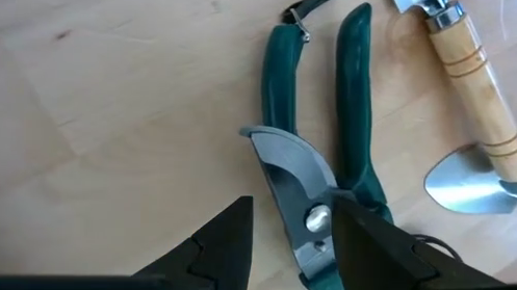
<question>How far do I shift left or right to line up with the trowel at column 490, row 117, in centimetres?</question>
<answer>Roughly 11 centimetres to the right for the trowel at column 490, row 117.</answer>
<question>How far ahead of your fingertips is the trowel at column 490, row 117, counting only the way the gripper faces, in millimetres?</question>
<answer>That'd be 75 millimetres.</answer>
